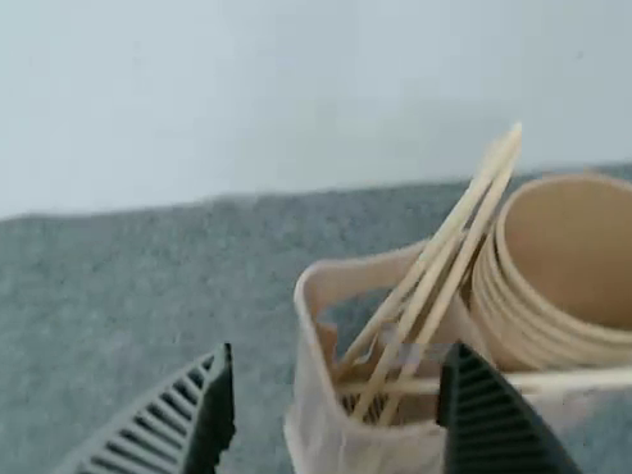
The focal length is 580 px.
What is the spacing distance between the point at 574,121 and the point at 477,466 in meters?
0.449

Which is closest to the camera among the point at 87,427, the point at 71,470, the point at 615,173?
the point at 71,470

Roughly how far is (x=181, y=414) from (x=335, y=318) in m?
0.297

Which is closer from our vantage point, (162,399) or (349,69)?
(162,399)

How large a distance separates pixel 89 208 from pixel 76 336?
0.138 meters

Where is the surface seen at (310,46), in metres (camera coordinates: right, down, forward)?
(-0.004, -0.128, 0.397)

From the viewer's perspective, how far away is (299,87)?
0.422m

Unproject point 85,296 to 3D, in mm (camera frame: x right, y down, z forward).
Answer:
(-159, 41, 393)

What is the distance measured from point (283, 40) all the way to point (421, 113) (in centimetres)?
12.5

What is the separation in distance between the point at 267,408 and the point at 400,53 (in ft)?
0.838

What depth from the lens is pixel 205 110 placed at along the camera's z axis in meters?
0.427

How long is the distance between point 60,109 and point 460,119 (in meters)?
0.299

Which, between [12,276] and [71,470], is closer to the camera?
[71,470]

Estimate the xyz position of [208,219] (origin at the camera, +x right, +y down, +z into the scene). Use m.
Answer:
(-0.083, -0.013, 0.444)

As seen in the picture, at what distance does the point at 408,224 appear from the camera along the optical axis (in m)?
0.444

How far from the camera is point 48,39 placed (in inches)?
14.41

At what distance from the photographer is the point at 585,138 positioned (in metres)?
0.489

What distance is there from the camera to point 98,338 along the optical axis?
1.225 feet

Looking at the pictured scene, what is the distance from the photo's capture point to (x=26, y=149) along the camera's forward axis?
0.432 metres

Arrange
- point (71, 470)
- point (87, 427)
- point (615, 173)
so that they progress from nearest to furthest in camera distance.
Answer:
point (71, 470) → point (87, 427) → point (615, 173)

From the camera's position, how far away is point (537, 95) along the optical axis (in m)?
0.455

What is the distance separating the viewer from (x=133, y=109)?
0.418 m

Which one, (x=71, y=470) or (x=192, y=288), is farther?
(x=192, y=288)
